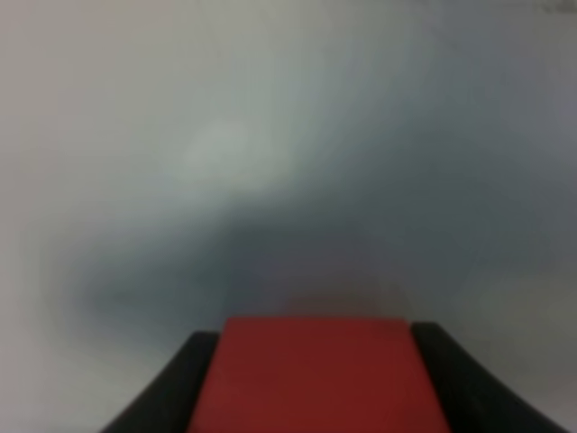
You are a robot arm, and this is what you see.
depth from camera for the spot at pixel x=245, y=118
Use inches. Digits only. 4.8
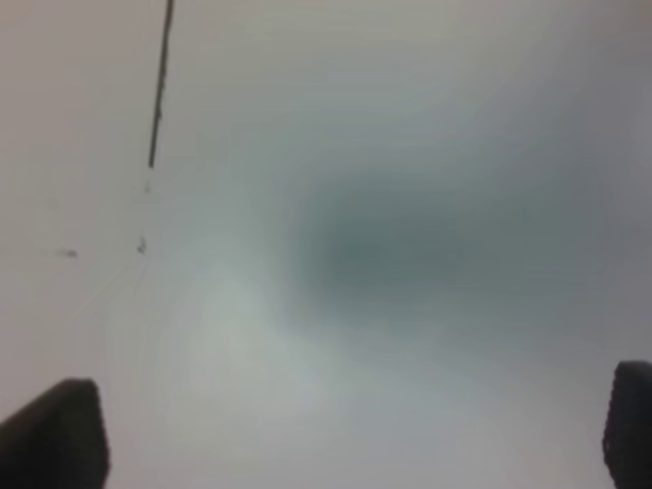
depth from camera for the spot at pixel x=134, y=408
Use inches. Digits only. 9.6
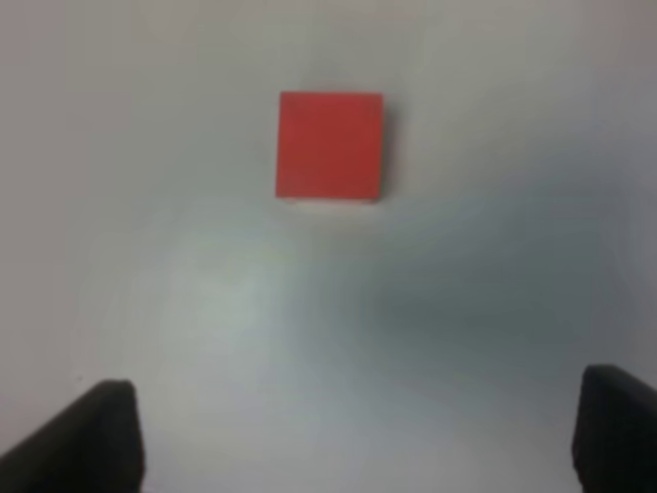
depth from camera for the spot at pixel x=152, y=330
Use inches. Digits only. 11.3
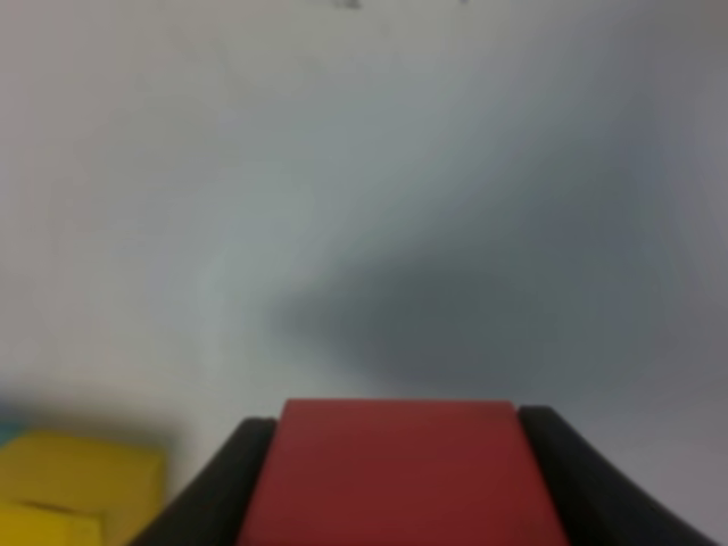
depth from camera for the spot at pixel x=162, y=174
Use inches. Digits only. 7.5
